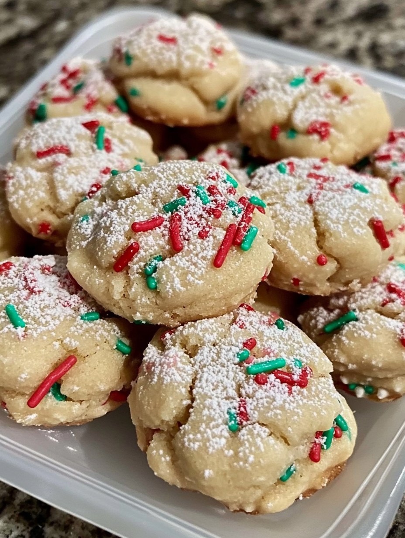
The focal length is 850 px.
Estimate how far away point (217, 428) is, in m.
0.177
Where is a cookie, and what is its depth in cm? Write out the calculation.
Position in the image: (241, 411)
Edges: (139, 370), (349, 454)
Apparent size = sqrt((349 - 139)^2 + (454 - 370)^2) = 226 px
Real size ≈ 4.8 cm
Depth = focal length * real size / apparent size = 850 * 4.8 / 226 = 18.1 cm
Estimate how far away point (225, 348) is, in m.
0.188
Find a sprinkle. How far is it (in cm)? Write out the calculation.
Position in the image: (51, 381)
Edges: (28, 406), (74, 355)
Apparent size = sqrt((74 - 28)^2 + (406 - 355)^2) = 69 px
Real size ≈ 1.5 cm
Depth = focal length * real size / apparent size = 850 * 1.5 / 69 = 18.5 cm
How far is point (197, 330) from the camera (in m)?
0.191
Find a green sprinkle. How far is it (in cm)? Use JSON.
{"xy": [265, 366], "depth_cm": 18.2}
